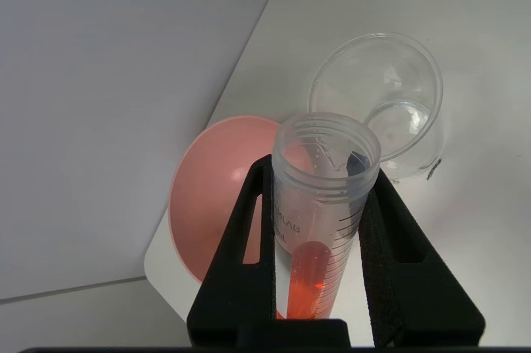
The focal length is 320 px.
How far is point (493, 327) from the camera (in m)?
0.24
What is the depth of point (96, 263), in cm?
35.7
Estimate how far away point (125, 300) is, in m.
0.43
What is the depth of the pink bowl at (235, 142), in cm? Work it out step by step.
True span ≈ 13.6 cm
Edge pixels: (176, 249), (247, 115)
Span in pixels = √((247 − 176)² + (249 − 115)²) = 152 px
Depth = focal length × true span ÷ span in pixels = 320 × 13.6 ÷ 152 = 28.6 cm
